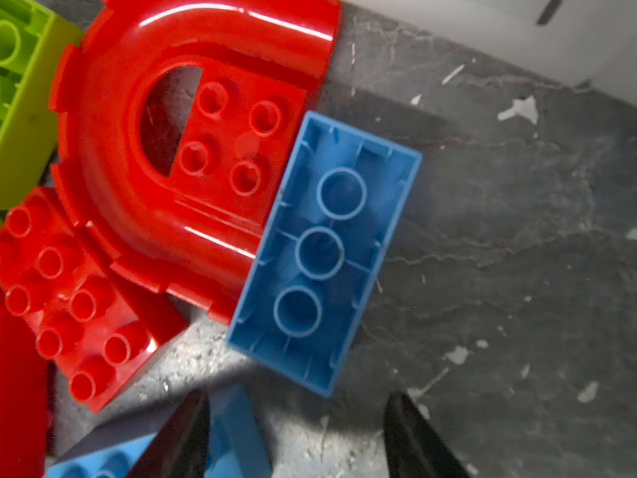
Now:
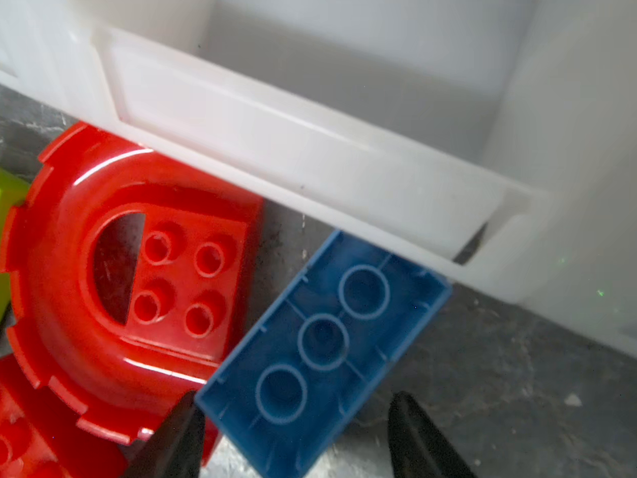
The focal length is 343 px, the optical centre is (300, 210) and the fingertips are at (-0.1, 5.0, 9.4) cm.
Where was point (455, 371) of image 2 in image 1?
[508, 206]
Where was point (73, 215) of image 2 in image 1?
[128, 62]
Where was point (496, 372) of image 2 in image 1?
[554, 206]
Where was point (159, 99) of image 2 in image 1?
out of view
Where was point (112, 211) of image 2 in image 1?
[168, 61]
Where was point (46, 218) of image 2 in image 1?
[100, 60]
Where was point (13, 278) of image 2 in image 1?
[61, 119]
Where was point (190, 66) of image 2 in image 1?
out of view
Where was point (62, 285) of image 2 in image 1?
[110, 130]
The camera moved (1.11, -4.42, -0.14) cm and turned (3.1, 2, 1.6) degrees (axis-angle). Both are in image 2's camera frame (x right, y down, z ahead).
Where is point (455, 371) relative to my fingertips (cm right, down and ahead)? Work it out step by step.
Same point in image 1: (508, 206)
Lens distortion: small
With the camera's turn undone = (508, 206) rotated by (-3.1, -2, -1.6) degrees = (492, 219)
Parallax in y = 219 - 371 = -152 px
Pixels from centre = 219 - 210 = 9 px
Depth = (focal length × move down - pixels from centre × move ahead) / parallax = (343 × (-4.42) - 9 × (-0.14)) / (-152) = (-1516.06 - (-1.26)) / (-152) = -1514.8 / (-152) = 10.0 cm
Right of the camera ≈ 4.5 cm
Down from the camera ≈ 4.4 cm
Offset = (right, down, depth) - fingertips = (4.5, 4.4, 10.0) - (-0.1, 5.0, 9.4) = (4.6, -0.6, 0.6) cm
Between the fingers? maybe
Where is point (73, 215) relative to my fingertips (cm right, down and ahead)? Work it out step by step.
Same point in image 1: (128, 62)
Lens distortion: small
With the camera's turn undone = (128, 62) rotated by (-3.1, -2, -1.6) degrees = (113, 86)
Parallax in y = 86 - 215 = -129 px
Pixels from centre = 86 - 210 = -124 px
Depth = (focal length × move down - pixels from centre × move ahead) / parallax = (343 × (-4.42) - (-124) × (-0.14)) / (-129) = (-1516.06 - 17.36) / (-129) = -1533.42 / (-129) = 11.9 cm
Right of the camera = (x - centre x) × depth / focal length = (73 - 300) × 11.9 / 343 = -7.9 cm
Down from the camera = (y - centre y) × depth / focal length = (215 - 210) × 11.9 / 343 = 0.2 cm
Offset = (right, down, depth) - fingertips = (-7.9, 0.2, 11.9) - (-0.1, 5.0, 9.4) = (-7.8, -4.8, 2.5) cm
Between the fingers? no
